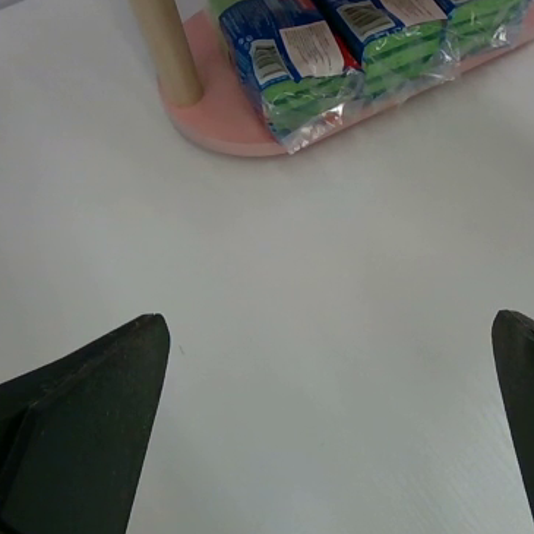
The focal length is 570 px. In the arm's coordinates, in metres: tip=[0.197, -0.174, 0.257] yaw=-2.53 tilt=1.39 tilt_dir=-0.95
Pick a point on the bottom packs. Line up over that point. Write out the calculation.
Bottom packs: pixel (362, 25)
Where the gripper would land: (343, 475)
Gap right in the image: about 0.017 m
Gap up in the image: about 0.289 m
Image right, in the arm's axes = (cos(yaw), sin(yaw)) = (cos(-2.53), sin(-2.53)) = (-0.819, -0.574)
Image up, in the arm's axes = (-sin(yaw), cos(yaw)) = (0.574, -0.819)
Move = gap right * image right + gap up * image up = 0.017 * (-0.819, -0.574) + 0.289 * (0.574, -0.819) = (0.152, -0.246) m
New position = tip + move = (0.197, -0.174) + (0.152, -0.246) = (0.349, -0.420) m
Distance to move = sqrt(0.152^2 + (-0.246)^2) = 0.289 m
Already lined up (within 0.02 m)? 0.289 >= 0.02, so no
